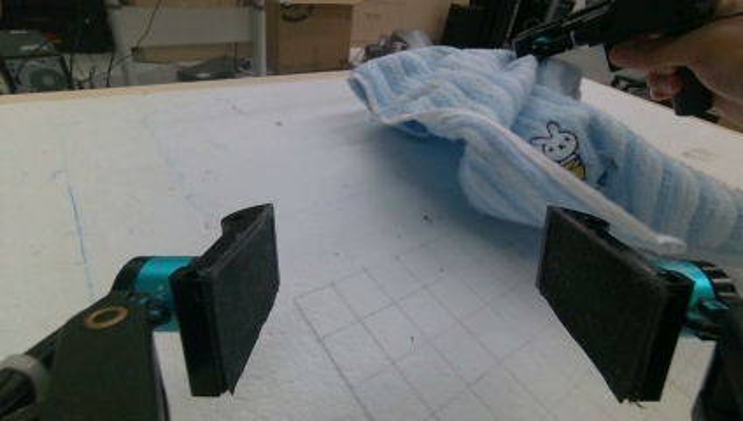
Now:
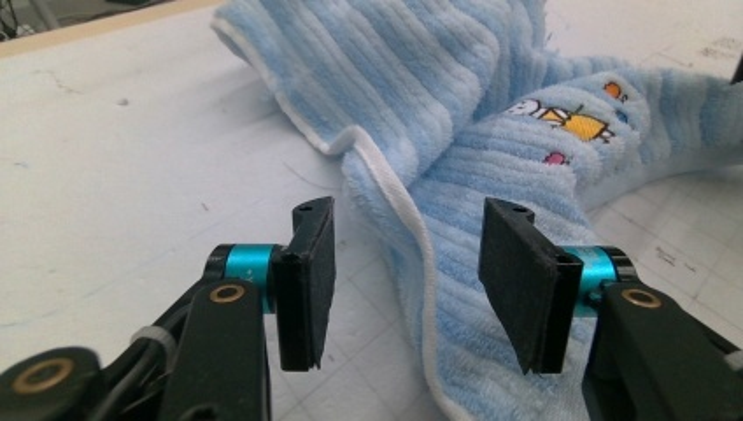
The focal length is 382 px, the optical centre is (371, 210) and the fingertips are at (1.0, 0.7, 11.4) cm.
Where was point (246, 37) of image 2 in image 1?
[369, 82]
